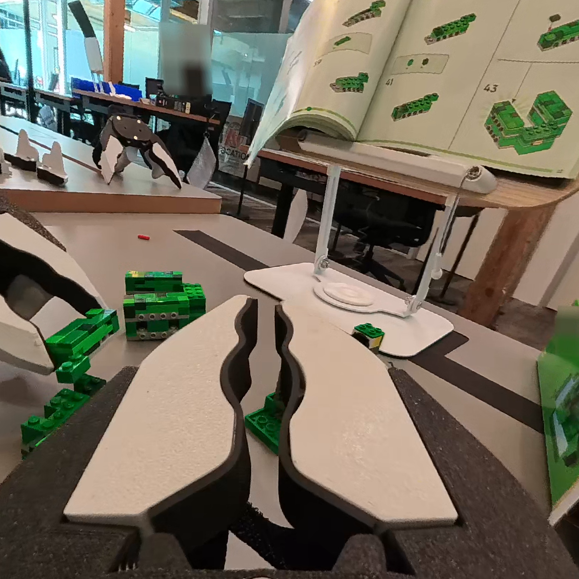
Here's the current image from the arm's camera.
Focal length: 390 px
* **camera-nearest of the open instruction booklet at 481,67 and the bar at 83,330:** The bar.
* **camera-nearest of the point at 25,309 and the point at 78,400:** The point at 78,400.
* **camera-nearest of the point at 448,31 and the point at 41,265:** The point at 41,265.
* **camera-nearest of the point at 562,400 and the point at 514,114:** The point at 562,400.
